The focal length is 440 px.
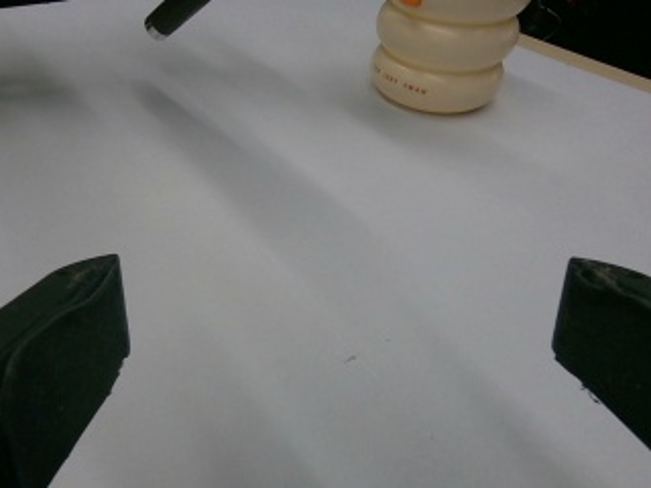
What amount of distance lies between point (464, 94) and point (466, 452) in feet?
0.81

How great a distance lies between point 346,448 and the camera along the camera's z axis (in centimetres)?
15.5

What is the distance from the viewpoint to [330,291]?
206 millimetres

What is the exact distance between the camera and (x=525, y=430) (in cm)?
16.5

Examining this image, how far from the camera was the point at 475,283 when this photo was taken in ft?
0.71

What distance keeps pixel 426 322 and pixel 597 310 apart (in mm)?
117

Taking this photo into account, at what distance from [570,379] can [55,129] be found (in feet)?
1.09

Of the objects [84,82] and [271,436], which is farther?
[84,82]

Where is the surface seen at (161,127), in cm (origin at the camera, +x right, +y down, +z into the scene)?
(-11.4, -8.1, 30.1)

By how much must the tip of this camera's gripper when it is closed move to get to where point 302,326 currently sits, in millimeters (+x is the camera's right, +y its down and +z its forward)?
(-13, 27, 78)

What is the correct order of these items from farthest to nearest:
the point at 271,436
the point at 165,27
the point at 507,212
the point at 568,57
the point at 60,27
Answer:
the point at 568,57
the point at 60,27
the point at 165,27
the point at 507,212
the point at 271,436

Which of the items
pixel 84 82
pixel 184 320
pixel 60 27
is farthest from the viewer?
pixel 60 27

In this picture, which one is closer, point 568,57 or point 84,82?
point 84,82

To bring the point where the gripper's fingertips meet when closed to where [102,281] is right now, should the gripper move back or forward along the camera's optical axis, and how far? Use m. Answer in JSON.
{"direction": "back", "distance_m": 0.036}

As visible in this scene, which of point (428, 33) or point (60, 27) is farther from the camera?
point (60, 27)

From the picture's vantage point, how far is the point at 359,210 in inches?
9.81

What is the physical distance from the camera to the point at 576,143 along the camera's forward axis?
0.32 metres

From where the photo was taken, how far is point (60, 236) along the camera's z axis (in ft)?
0.72

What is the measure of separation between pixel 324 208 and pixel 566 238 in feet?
0.43

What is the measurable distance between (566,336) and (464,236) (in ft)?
0.50

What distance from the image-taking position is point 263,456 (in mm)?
150

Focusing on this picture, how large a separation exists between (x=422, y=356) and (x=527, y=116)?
9.51 inches

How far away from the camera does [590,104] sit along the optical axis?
0.36 meters

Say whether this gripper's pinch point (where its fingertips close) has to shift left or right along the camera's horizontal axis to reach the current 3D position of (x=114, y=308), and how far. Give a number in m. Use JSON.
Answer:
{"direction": "left", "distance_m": 0.042}

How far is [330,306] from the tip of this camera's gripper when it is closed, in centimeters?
8.9

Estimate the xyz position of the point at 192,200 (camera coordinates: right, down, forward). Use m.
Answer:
(-0.075, -0.025, 0.246)

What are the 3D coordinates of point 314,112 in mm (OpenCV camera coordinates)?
(-9, -97, 327)
